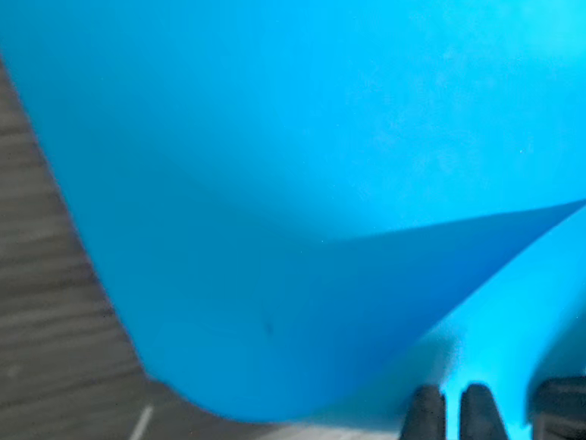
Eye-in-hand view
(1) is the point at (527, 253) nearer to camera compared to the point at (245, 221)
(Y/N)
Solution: N
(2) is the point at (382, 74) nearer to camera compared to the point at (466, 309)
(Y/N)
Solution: Y
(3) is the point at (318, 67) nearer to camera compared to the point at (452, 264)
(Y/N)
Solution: Y
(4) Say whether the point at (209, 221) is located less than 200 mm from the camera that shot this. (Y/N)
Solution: Y
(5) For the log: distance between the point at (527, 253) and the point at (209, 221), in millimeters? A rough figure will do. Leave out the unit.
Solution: 68
